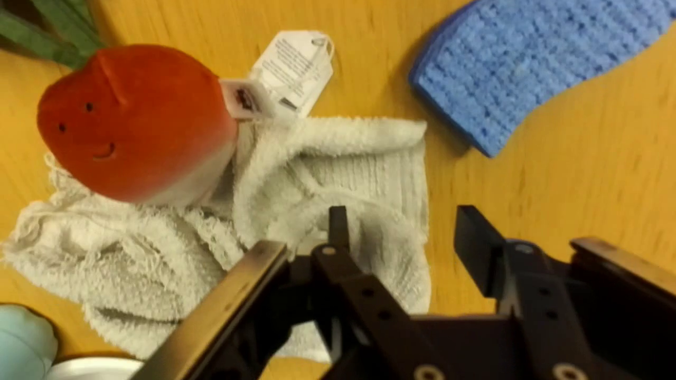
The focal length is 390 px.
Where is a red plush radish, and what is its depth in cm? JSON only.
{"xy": [138, 127], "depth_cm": 15.1}
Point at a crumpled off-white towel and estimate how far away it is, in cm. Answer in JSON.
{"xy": [132, 268], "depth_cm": 21.4}
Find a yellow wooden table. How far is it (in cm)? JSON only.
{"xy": [597, 184], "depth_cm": 24.1}
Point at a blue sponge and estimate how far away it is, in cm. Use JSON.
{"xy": [519, 65], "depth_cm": 18.6}
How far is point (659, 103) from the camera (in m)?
0.216
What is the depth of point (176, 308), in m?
0.229
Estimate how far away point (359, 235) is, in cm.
21.0
